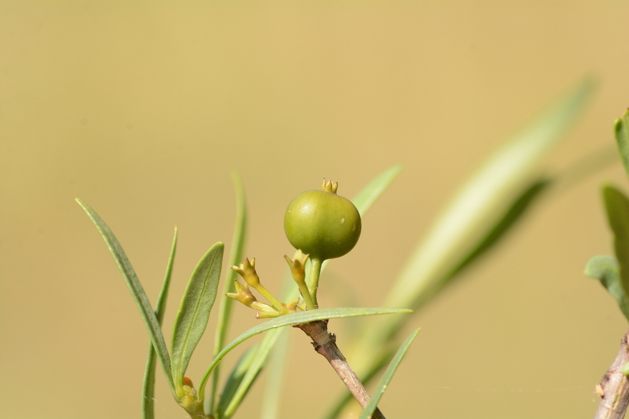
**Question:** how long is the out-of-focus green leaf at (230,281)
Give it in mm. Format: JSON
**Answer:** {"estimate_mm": 34}

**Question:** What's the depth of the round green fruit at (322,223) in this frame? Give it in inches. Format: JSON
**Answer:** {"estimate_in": 3.0}

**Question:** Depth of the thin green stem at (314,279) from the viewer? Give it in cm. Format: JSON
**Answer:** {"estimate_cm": 7.8}

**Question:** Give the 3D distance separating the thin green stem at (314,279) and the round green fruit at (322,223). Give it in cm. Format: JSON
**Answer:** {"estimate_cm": 0.7}

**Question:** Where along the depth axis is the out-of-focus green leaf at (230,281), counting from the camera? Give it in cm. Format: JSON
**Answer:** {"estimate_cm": 10.2}

